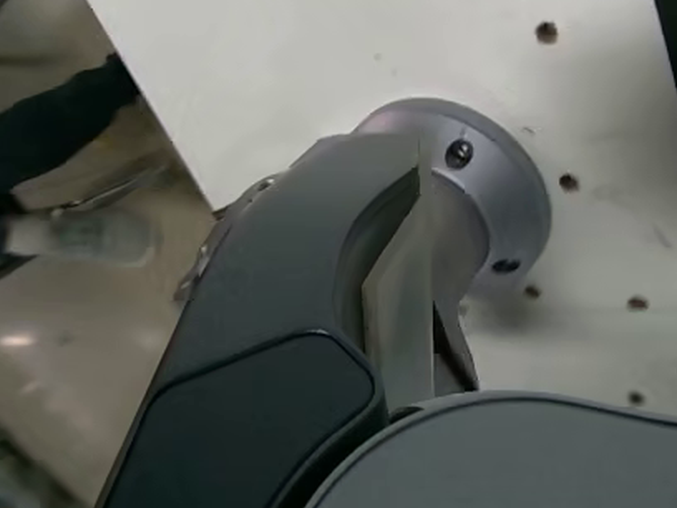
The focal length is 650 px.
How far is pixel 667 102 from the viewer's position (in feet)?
0.716

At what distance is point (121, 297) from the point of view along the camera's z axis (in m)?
1.765

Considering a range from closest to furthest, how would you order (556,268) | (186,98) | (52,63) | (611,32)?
(611,32) < (556,268) < (186,98) < (52,63)

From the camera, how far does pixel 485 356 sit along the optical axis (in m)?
0.351

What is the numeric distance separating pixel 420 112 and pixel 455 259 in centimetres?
6.2

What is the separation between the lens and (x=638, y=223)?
0.834 feet

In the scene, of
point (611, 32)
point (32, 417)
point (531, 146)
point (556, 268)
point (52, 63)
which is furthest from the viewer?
point (32, 417)

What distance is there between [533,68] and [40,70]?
4.920 feet

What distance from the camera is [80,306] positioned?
1.910 meters

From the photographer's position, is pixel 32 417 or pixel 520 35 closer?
pixel 520 35

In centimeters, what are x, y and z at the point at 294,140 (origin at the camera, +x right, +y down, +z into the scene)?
(-2.1, -5.6, 32.1)

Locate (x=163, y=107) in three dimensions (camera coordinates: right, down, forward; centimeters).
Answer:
(-9.3, -7.9, 35.4)

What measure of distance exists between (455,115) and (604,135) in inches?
2.33

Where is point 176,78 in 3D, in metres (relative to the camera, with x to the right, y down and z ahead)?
(-0.082, -0.090, 0.336)

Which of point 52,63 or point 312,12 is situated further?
point 52,63

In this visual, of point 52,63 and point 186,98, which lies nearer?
point 186,98

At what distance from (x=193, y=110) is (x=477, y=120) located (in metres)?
0.160

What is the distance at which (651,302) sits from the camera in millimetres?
275

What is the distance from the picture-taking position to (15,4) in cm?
140.1

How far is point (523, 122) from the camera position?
0.252 m

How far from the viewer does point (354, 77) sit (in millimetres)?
281

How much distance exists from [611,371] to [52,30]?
140.4cm

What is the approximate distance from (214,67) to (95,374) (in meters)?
2.026
